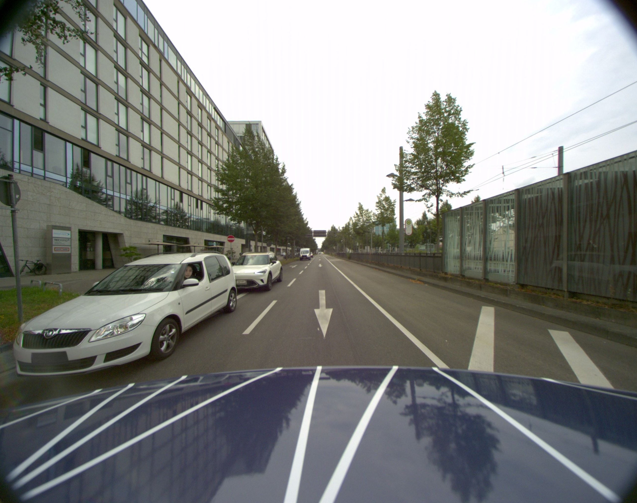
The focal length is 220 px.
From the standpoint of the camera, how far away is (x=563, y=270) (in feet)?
16.2

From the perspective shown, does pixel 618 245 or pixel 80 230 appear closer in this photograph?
pixel 618 245

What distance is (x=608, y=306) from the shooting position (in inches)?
166

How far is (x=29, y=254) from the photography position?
14.8 meters

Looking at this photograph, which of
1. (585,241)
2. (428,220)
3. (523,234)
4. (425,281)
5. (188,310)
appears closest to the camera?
(188,310)

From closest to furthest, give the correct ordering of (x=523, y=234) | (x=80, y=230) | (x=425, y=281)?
(x=523, y=234)
(x=425, y=281)
(x=80, y=230)

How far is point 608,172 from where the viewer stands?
4.18 meters

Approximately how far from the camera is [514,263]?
20.4 ft

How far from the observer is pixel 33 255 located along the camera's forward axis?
1496cm

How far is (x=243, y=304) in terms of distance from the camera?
7406 mm

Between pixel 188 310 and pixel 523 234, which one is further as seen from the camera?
pixel 523 234

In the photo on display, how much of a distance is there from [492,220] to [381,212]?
491 inches

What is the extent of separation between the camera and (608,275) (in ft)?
13.7

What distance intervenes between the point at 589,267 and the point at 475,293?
3106 mm

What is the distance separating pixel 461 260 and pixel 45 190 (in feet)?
84.2

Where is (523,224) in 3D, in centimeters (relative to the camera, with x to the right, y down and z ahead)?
(543, -71, 593)

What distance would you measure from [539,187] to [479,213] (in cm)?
289

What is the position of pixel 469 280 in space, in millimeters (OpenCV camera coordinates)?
(5783, 1130, 8542)

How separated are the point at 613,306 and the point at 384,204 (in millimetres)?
16598

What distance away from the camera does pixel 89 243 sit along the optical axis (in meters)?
22.9

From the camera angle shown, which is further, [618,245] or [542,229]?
[542,229]

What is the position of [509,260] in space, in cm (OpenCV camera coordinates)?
(543, 26, 635)

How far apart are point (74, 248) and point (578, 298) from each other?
27.4m
